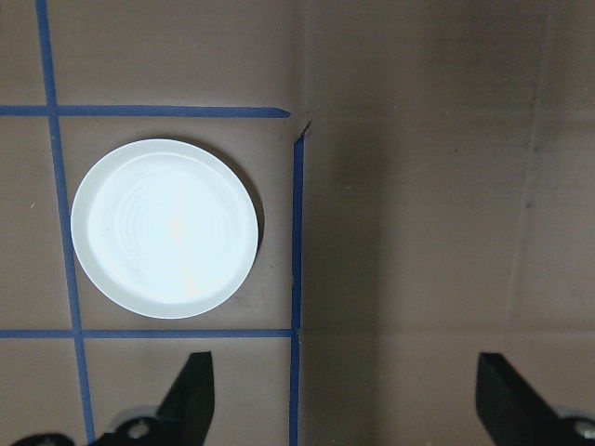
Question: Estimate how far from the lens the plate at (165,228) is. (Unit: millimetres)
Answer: about 440 millimetres

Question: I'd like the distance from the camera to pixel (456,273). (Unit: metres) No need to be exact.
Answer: about 0.46 metres

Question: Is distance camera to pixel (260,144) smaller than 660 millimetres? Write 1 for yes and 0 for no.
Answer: 1

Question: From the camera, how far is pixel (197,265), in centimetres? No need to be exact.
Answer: about 45 centimetres

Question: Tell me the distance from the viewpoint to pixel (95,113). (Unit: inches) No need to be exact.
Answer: about 16 inches

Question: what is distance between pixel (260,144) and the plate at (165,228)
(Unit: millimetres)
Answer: about 129 millimetres

